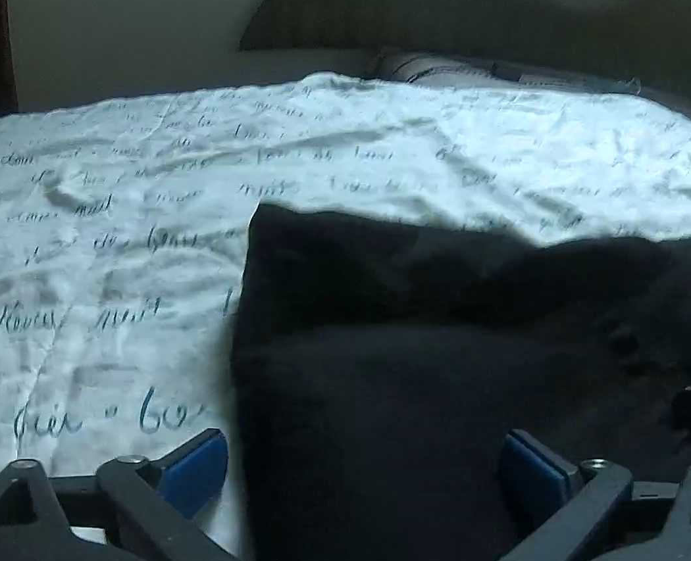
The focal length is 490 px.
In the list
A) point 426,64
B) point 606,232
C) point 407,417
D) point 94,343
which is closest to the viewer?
point 407,417

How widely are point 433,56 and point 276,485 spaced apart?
51.78 inches

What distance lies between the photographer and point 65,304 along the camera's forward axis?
0.710 feet

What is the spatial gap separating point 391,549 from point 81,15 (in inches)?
65.92

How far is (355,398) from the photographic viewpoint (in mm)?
158

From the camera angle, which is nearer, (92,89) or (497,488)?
(497,488)

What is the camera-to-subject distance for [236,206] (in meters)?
0.305

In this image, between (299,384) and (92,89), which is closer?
(299,384)

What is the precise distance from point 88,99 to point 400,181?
1.453m

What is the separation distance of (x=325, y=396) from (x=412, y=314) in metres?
0.056

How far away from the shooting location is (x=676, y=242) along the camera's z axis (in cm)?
22.4

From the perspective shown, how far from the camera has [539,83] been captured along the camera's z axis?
41.80 inches

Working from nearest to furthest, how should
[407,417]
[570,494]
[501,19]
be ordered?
[570,494] < [407,417] < [501,19]

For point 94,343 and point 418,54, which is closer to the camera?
point 94,343

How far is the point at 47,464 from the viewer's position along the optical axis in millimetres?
137

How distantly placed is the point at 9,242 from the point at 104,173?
116mm

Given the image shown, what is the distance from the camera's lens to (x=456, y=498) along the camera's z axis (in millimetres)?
131

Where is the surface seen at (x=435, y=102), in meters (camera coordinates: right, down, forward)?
(0.106, -0.214, 0.556)

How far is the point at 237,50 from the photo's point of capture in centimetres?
134.0

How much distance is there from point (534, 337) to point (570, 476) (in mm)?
98

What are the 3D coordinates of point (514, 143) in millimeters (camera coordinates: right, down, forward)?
(158, -132, 434)

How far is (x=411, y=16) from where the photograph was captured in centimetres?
129.8

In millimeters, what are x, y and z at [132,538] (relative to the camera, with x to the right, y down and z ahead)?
(-38, 44, 71)
